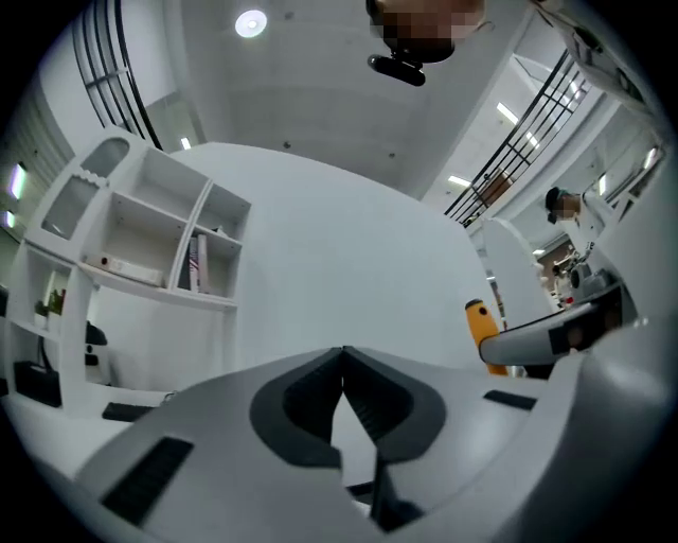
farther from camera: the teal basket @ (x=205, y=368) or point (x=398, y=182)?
Teal basket not found.
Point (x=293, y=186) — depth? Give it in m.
1.33
